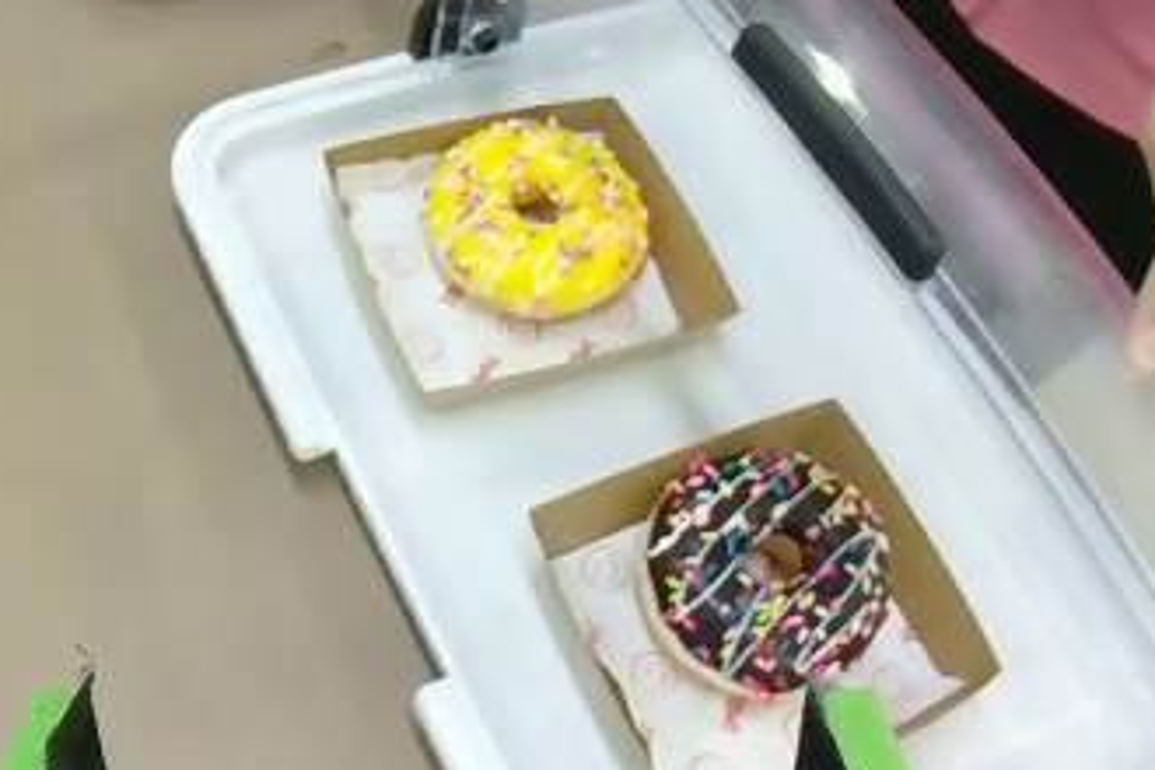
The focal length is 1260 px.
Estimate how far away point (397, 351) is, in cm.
51.2
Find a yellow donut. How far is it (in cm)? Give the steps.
Location: (537, 215)
Endpoints: (428, 220), (645, 220)
Apparent span = 645 − 428 = 217 px
Actual span ≈ 9.3 cm
Depth = focal length × actual span / apparent span = 1260 × 9.3 / 217 = 54.0 cm
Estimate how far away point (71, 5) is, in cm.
62.0
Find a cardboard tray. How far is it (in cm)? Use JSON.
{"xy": [824, 432], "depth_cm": 49.3}
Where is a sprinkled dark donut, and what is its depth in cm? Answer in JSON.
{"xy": [768, 554], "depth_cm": 44.3}
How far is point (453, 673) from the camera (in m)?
0.427
